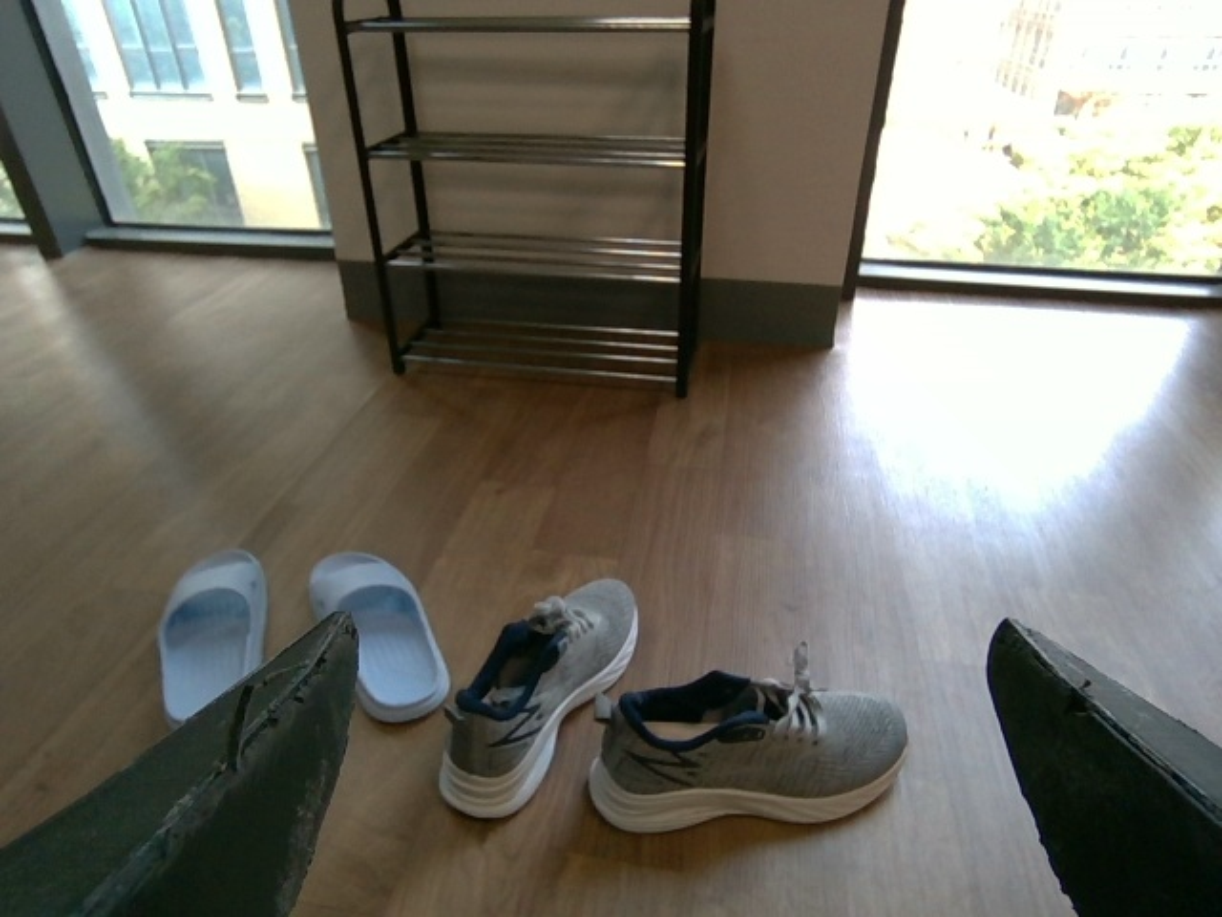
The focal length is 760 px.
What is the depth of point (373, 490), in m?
1.007
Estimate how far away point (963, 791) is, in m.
0.640
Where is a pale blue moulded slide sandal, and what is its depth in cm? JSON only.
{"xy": [401, 667], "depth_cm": 71.7}
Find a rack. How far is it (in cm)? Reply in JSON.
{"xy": [652, 354], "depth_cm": 137.3}
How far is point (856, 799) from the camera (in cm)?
61.2
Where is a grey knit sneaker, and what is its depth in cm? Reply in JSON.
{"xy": [566, 654], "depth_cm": 66.7}
